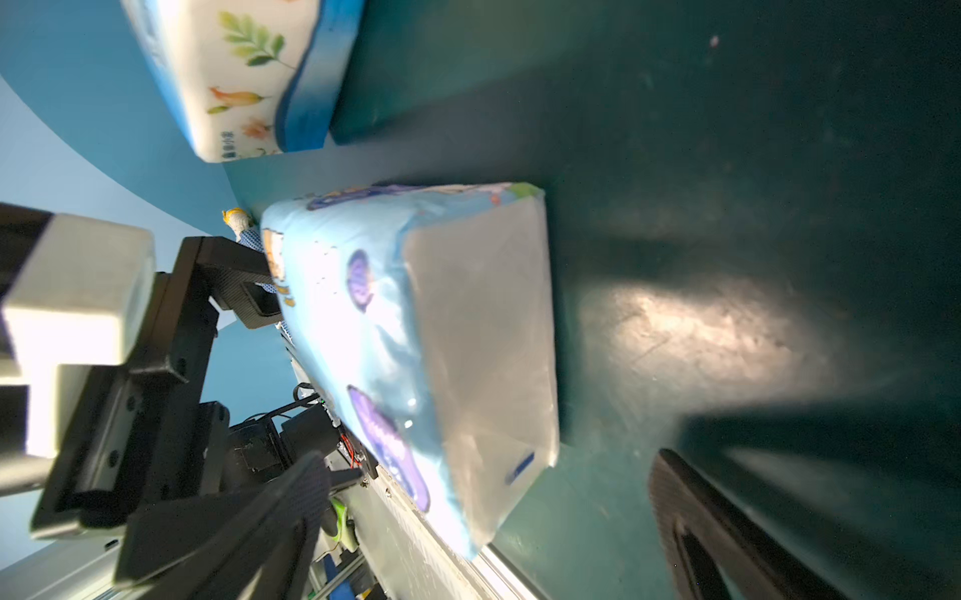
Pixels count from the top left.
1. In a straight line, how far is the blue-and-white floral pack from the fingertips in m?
0.170
